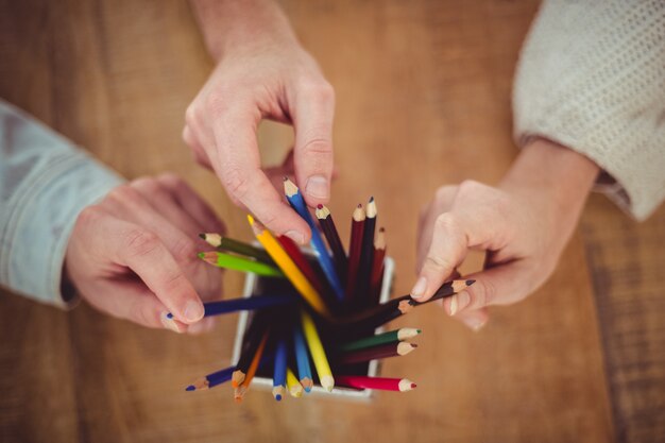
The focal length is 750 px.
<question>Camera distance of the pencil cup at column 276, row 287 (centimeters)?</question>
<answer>45.5</answer>
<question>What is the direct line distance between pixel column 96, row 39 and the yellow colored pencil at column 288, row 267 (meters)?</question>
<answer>0.273</answer>
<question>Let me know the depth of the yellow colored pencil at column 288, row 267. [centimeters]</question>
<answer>39.0</answer>
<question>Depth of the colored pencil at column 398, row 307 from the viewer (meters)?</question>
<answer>0.373</answer>
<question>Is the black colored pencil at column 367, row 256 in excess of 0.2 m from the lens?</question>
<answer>yes</answer>
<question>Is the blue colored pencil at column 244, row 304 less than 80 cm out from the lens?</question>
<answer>yes</answer>
